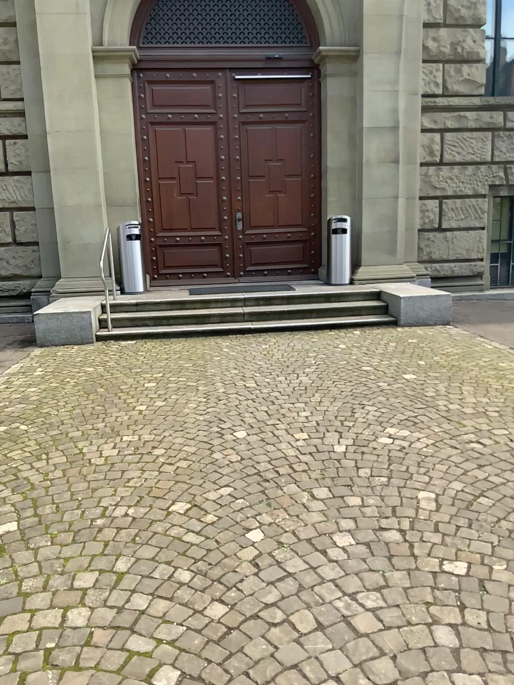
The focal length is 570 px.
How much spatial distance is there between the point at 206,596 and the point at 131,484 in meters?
1.09

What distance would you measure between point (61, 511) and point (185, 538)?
72 cm

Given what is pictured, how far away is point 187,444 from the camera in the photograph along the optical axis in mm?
3754

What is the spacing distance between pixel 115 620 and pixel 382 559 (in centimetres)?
113

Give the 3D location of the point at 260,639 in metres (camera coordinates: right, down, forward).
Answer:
(0.01, 1.08, 2.02)

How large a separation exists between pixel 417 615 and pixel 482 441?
188 cm

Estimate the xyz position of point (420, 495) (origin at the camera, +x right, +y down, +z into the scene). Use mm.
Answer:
(869, 846, 3012)

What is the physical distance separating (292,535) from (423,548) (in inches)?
23.2

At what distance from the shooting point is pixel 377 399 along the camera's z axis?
181 inches

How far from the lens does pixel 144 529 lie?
273 centimetres

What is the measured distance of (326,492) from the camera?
306cm

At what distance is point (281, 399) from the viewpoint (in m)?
4.66

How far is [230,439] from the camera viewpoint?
3832 mm

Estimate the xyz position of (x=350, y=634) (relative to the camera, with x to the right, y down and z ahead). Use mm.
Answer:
(339, 1070, 2037)

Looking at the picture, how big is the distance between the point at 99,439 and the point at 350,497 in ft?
5.92

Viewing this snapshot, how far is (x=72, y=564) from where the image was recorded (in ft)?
8.13

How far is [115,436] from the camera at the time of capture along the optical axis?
3924 millimetres

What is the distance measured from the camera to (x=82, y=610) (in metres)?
2.19
